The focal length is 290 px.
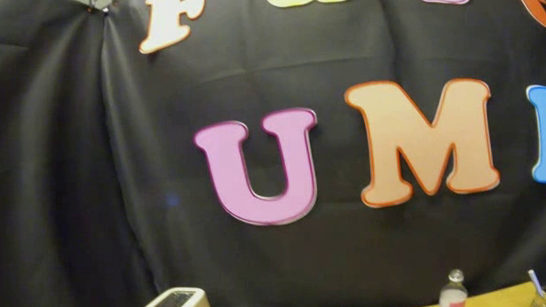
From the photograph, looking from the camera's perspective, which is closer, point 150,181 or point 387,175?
point 387,175

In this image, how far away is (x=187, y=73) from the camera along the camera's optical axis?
72.3cm

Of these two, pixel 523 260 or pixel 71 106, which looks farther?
pixel 71 106

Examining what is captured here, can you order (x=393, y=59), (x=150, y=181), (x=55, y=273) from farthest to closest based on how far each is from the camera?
(x=150, y=181) → (x=393, y=59) → (x=55, y=273)

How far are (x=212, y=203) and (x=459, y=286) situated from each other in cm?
60.6

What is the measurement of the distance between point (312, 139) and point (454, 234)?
407 mm

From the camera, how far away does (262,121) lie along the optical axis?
66.2cm

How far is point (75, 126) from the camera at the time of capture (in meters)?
0.648

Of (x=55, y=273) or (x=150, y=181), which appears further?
(x=150, y=181)

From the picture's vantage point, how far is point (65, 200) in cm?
54.8

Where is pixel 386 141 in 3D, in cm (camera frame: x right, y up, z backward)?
(24.1, 3.8, -57.8)

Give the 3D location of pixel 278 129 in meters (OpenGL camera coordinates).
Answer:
(0.012, 0.064, -0.648)

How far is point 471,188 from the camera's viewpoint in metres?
0.519

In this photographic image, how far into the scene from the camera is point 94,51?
77.1 cm

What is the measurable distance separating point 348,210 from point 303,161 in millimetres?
161

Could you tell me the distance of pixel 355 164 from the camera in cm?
60.2

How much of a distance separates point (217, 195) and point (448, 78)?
649 millimetres

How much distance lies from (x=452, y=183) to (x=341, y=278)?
14.30 inches

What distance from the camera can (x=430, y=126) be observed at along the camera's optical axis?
0.554m

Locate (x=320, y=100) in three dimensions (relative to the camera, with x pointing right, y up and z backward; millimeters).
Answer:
(105, 139, -632)

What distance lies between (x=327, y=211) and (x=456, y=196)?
0.303 meters

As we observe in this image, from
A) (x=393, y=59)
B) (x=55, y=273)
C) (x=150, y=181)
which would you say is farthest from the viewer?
(x=150, y=181)

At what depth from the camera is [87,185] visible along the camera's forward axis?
2.076 ft
